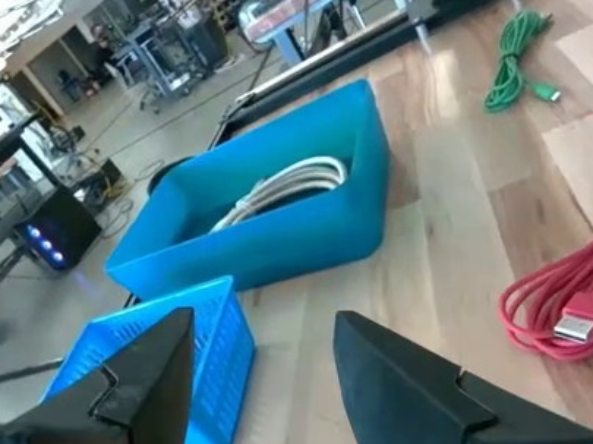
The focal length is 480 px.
What's the approach-axis offset to the bins at x=221, y=372 from the fingertips (inches)? Projected onto the approach axis, the distance from the fingertips to the bins at x=221, y=372 comes to 6 inches.
Operator question: is the bins at x=221, y=372 to the gripper's left in this view? Write 1 for yes and 0 for no. 1
Please report the up or down distance, in the wrist camera image, between the gripper's pointing line and the bins at x=221, y=372. I need it in inches. Seen from the wrist camera, the bins at x=221, y=372 sits off the gripper axis vertically, at 4 inches down.
